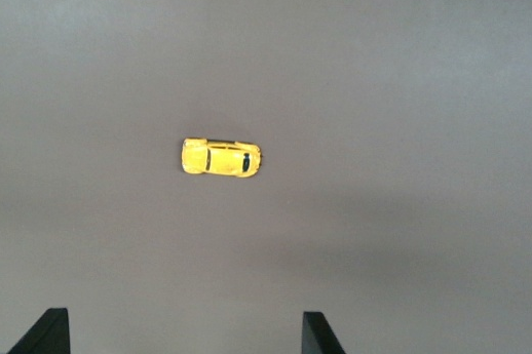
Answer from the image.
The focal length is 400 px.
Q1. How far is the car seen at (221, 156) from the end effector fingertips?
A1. approx. 366 millimetres

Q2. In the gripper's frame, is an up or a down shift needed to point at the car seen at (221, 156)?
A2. up

